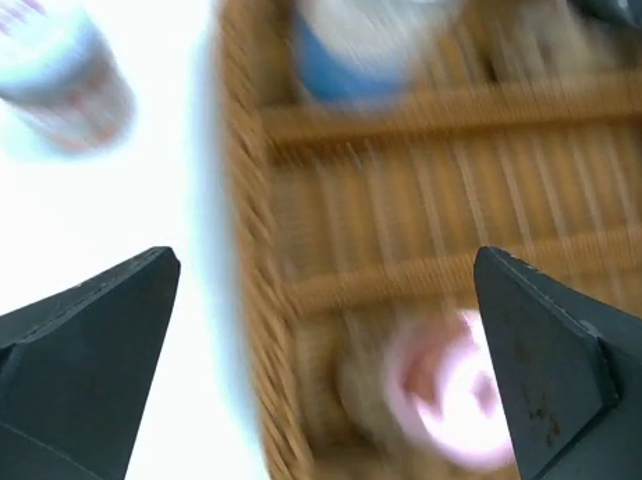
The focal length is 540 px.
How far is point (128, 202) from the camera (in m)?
0.314
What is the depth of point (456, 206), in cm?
32.7
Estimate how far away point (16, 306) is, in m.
0.292
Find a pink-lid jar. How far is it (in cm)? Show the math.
Pixel: (36, 49)
Edge pixels: (10, 104), (92, 23)
Size in pixels = sqrt((92 - 10)**2 + (104 - 23)**2) = 115 px
True size ~ 5.3 cm
Depth = focal length * true size / size in pixels = 540 * 5.3 / 115 = 24.9 cm
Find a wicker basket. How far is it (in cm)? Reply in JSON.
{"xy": [609, 178], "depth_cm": 34.4}
